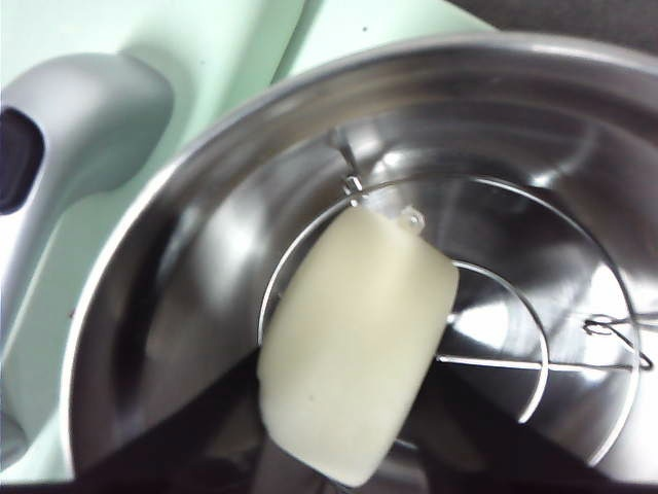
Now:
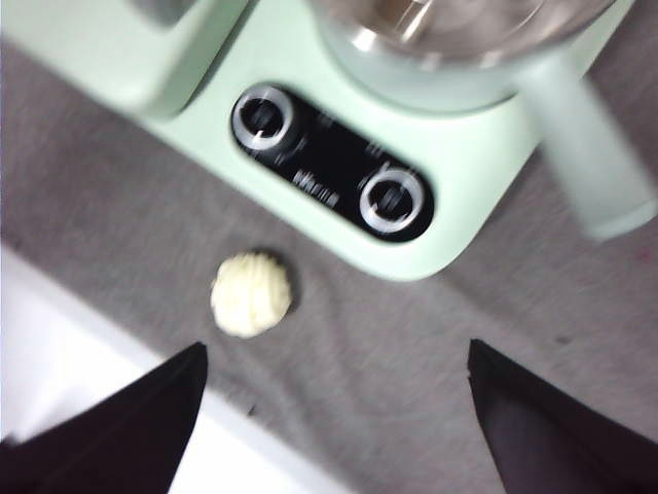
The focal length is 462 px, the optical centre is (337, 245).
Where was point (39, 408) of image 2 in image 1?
out of view
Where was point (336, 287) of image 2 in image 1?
out of view
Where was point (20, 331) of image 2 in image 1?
out of view
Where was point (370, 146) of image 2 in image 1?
out of view
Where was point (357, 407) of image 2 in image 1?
out of view
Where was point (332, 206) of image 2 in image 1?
out of view
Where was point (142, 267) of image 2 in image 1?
out of view
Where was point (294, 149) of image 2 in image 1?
out of view
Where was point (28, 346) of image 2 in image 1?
out of view
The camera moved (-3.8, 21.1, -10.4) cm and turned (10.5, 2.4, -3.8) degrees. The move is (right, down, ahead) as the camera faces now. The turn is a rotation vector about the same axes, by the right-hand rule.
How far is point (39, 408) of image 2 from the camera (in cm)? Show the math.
In image 1: out of view, so can't triangulate
Estimated depth ~ 35.1 cm
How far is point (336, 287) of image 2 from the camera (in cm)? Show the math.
In image 1: out of view, so can't triangulate
Estimated depth ~ 32.8 cm
